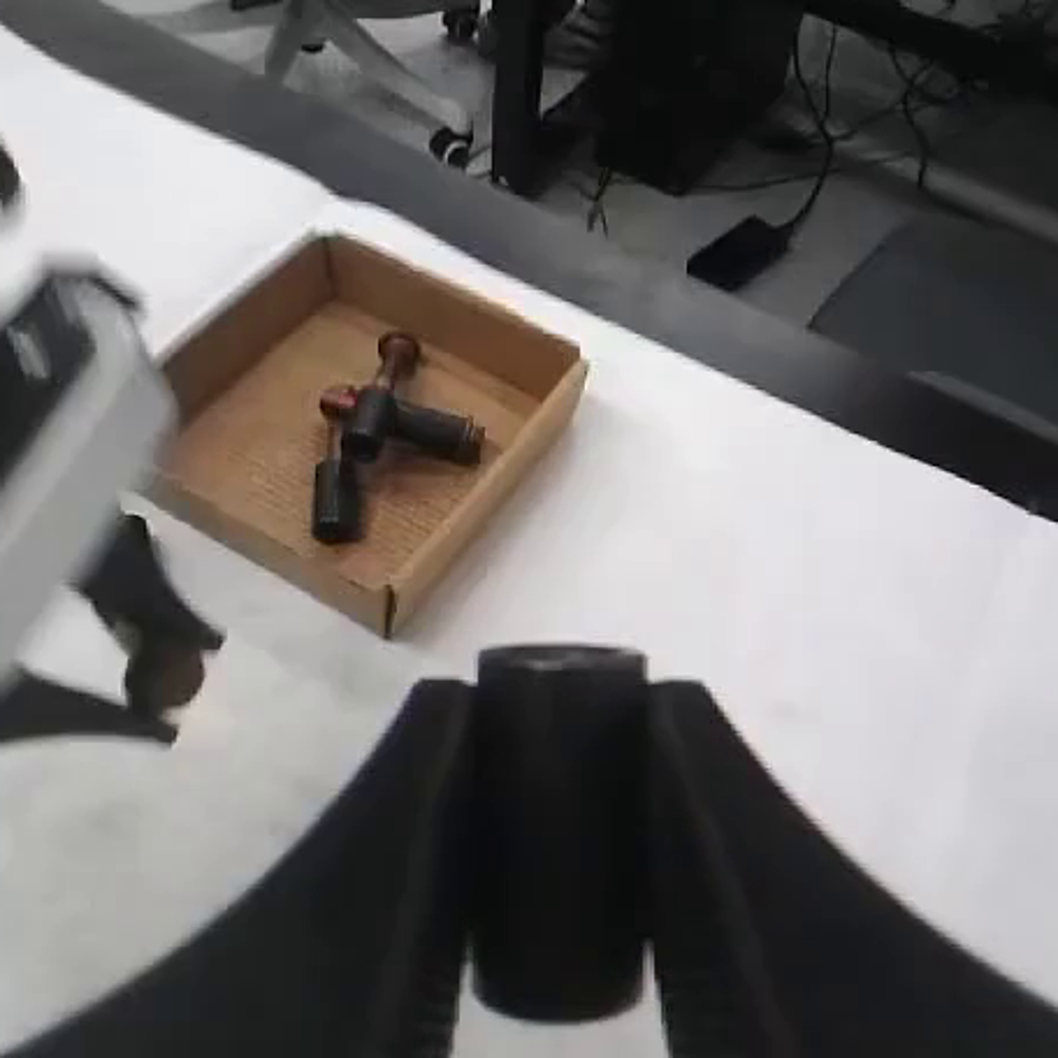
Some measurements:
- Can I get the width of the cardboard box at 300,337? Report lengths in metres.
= 0.155
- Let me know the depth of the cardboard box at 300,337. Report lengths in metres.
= 0.554
